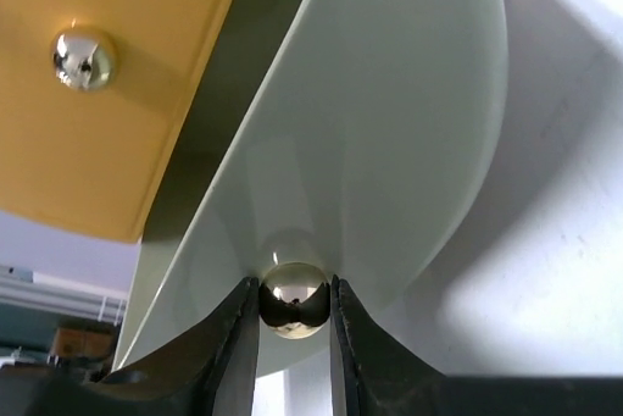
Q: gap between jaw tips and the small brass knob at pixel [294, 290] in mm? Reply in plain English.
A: About 18 mm.
